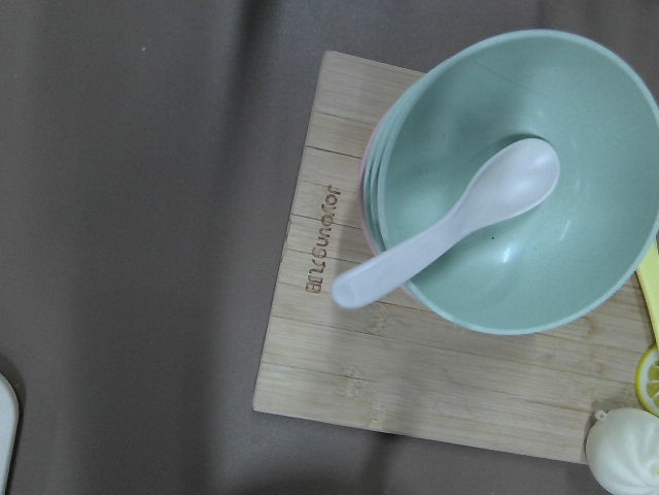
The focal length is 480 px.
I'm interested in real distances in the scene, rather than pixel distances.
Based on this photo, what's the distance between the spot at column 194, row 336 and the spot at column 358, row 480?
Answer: 6.0 in
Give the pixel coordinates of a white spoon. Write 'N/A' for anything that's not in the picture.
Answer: column 454, row 222
